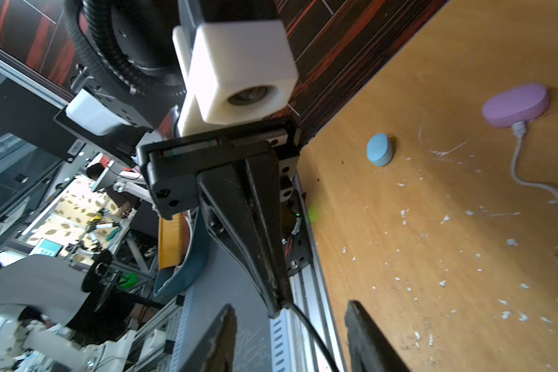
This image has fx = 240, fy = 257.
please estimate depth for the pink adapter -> 0.289 m
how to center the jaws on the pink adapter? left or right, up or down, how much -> right by 0.281 m, up by 0.033 m
